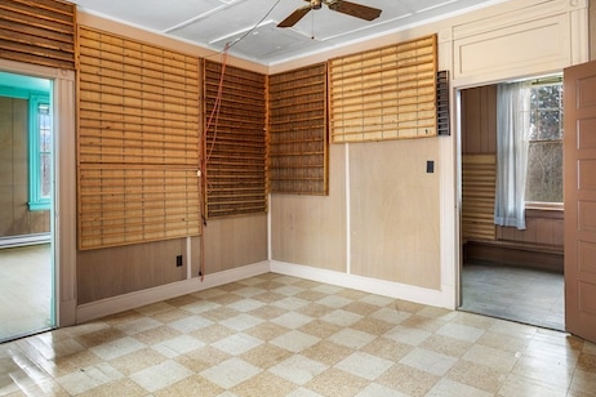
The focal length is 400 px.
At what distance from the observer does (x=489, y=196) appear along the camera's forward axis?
5.94m

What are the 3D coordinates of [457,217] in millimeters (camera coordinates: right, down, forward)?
(1609, 182, 3979)

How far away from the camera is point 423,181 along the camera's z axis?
13.8 feet

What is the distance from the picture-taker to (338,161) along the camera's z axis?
16.2 feet

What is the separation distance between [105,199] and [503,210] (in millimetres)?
5253

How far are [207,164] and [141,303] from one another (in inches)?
67.2

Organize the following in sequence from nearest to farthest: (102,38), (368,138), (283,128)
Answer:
1. (102,38)
2. (368,138)
3. (283,128)

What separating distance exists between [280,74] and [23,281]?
4.36 meters

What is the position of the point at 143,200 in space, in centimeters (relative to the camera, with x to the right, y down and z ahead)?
(-163, 1, 427)

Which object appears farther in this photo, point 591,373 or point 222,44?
point 222,44

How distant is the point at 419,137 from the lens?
4159mm

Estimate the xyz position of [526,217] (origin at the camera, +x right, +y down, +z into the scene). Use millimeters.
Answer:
(3281, 260, 5622)

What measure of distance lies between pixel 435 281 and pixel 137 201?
3.22 meters

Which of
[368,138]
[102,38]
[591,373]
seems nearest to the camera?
[591,373]

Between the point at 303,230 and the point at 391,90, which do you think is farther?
the point at 303,230

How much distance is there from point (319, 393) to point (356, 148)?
2.90m

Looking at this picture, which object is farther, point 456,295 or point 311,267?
point 311,267

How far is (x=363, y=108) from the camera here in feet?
15.1

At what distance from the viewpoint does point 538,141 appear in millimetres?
5639

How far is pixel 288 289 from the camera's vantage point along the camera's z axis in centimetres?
487

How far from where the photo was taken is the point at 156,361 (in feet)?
10.0

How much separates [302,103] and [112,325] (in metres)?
3.32

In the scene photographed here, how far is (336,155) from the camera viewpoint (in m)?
4.96
